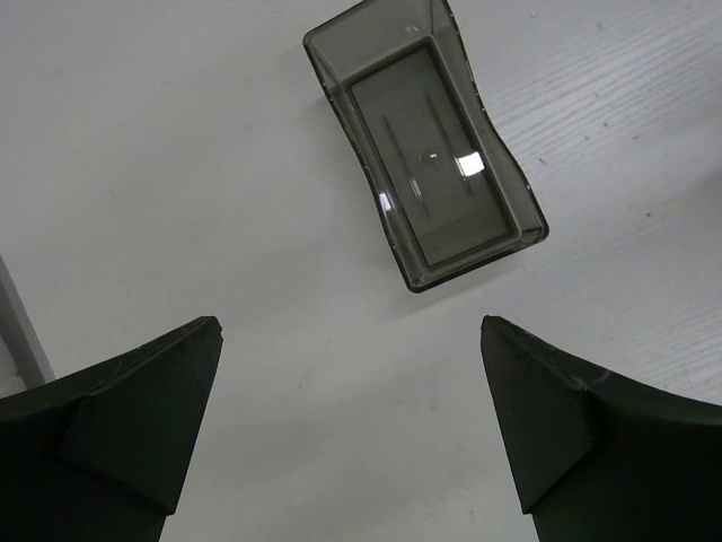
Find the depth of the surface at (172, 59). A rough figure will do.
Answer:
Around 33 cm.
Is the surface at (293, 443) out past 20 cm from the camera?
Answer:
Yes.
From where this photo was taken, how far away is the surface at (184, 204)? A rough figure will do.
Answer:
Around 34 cm.
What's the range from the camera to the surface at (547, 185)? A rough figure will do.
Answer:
Around 29 cm.
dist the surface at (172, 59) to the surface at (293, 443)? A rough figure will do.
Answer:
Around 30 cm.
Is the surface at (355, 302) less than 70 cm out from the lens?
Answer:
Yes.
